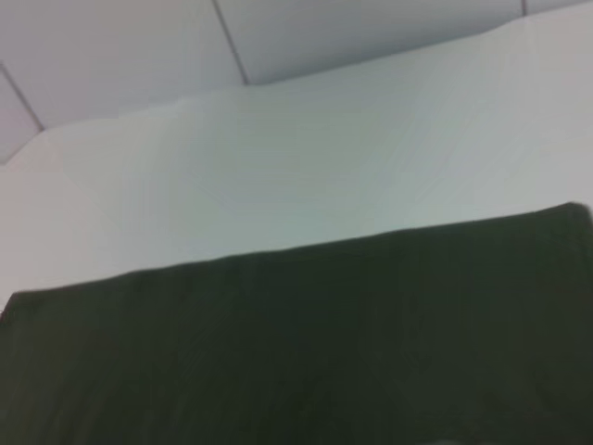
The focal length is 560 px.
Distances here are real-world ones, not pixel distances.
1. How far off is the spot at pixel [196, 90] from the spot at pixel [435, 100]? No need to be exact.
400 mm
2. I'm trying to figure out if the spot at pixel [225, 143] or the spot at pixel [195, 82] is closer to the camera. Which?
the spot at pixel [225, 143]
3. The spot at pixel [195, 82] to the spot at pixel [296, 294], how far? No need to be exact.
526 mm
